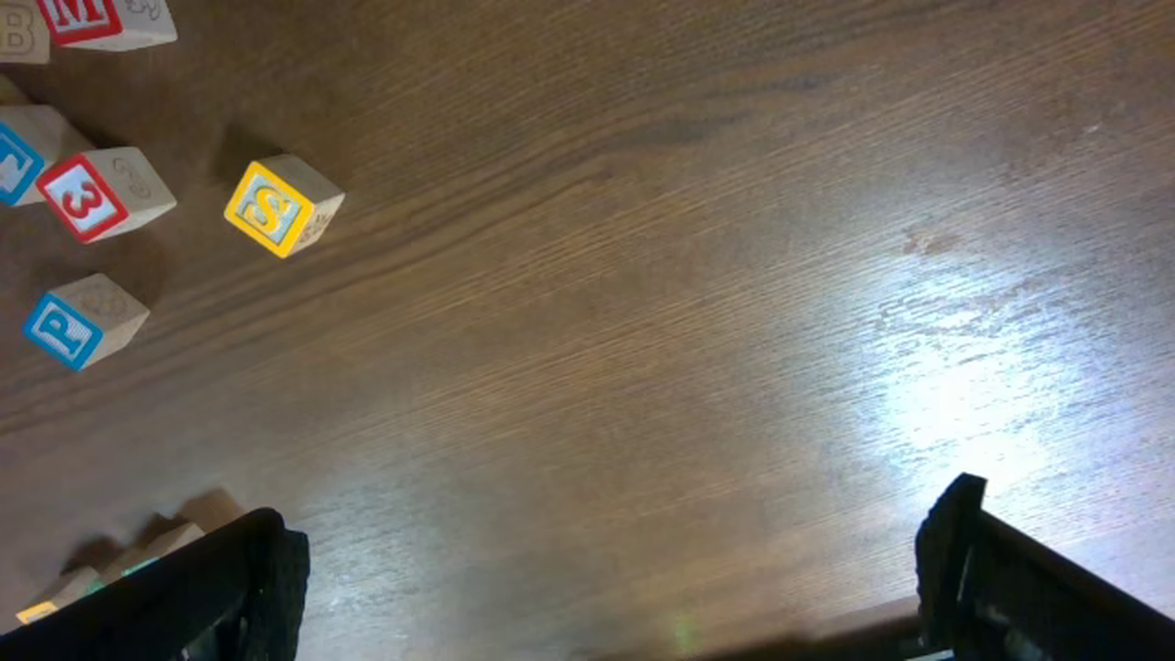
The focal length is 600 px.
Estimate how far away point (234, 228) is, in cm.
28.7
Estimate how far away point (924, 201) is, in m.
0.264
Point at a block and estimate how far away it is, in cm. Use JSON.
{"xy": [283, 204], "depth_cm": 24.9}
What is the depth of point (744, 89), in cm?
25.2
